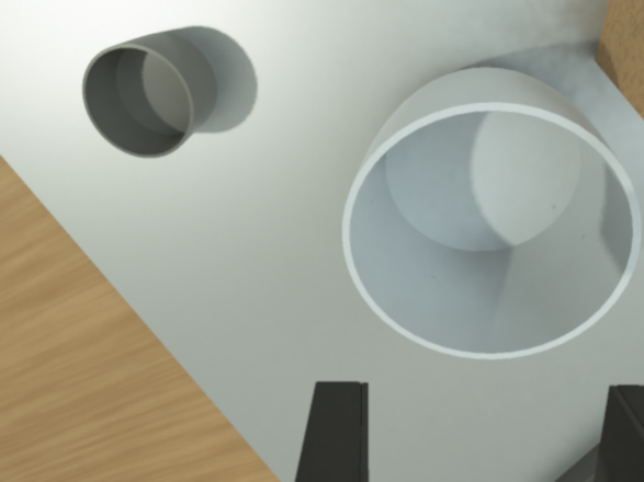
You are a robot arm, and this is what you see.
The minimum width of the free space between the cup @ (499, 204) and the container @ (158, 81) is 0.055 meters.
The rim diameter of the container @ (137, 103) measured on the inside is 0.034 meters.
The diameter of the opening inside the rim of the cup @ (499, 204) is 0.068 meters.
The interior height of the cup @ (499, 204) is 0.050 meters.
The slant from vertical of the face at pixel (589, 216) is 6 degrees.
